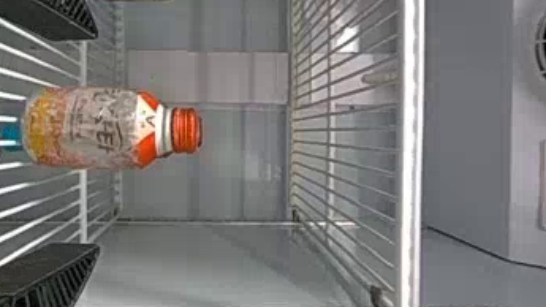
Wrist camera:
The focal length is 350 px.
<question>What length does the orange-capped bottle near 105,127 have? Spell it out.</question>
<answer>fourteen centimetres</answer>
